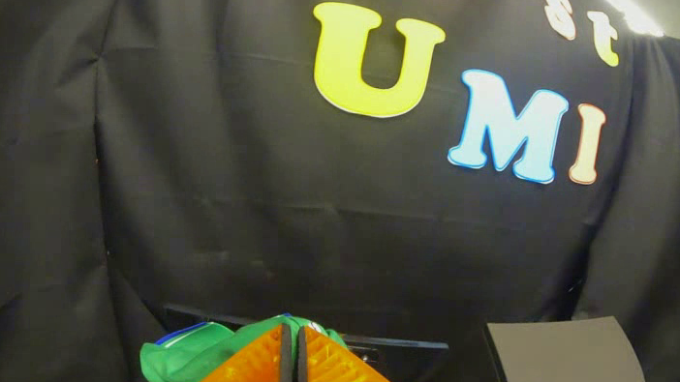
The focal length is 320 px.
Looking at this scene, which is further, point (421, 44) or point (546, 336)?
point (421, 44)

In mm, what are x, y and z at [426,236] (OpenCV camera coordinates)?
(246, 144, 862)

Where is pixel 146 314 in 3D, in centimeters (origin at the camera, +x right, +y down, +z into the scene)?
(-55.5, 42.1, 73.6)

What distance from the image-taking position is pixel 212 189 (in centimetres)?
70.5

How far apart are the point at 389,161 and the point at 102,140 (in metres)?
0.690

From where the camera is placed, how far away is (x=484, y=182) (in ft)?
2.718

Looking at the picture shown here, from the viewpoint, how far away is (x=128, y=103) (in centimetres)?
55.5

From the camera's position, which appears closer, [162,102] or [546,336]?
[546,336]

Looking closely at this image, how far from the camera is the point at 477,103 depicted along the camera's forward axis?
76.6cm

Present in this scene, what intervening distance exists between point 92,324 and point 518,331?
0.914 m

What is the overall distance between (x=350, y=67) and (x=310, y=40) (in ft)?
0.390

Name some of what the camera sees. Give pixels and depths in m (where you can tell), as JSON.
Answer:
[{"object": "washing machine", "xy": [394, 347], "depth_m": 0.347}, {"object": "black cloth wall", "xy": [60, 154], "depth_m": 0.446}, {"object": "green garment", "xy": [186, 362]}, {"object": "pale grey panel", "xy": [566, 381]}]

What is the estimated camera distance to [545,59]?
72.5 centimetres

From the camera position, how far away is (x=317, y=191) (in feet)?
2.576

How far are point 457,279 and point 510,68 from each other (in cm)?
73.6

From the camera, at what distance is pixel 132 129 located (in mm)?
576

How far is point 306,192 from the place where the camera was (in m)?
0.780

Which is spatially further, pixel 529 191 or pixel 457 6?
pixel 529 191
